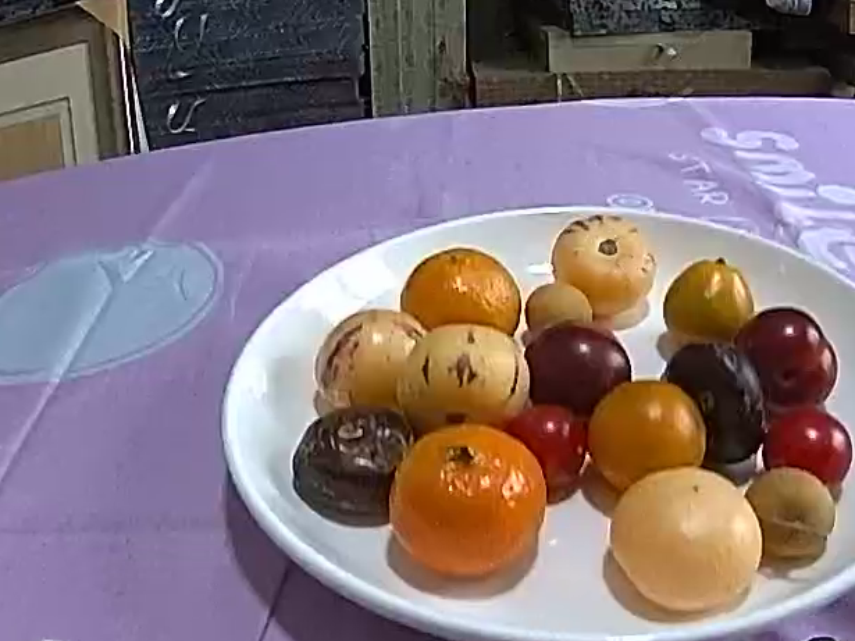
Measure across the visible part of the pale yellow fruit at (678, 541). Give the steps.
Real size ≈ 4.3 cm
Edge pixels: (609, 541), (761, 541)
Size in pixels = 761 - 609 = 152 px
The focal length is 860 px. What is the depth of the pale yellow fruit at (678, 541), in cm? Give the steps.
Depth = focal length × real size / size in pixels = 860 × 4.3 / 152 = 24.3 cm
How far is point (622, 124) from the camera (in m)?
0.63
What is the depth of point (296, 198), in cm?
54.5
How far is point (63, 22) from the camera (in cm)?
115.5
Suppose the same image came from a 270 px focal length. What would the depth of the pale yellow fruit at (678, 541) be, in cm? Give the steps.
Depth = focal length × real size / size in pixels = 270 × 4.3 / 152 = 7.6 cm
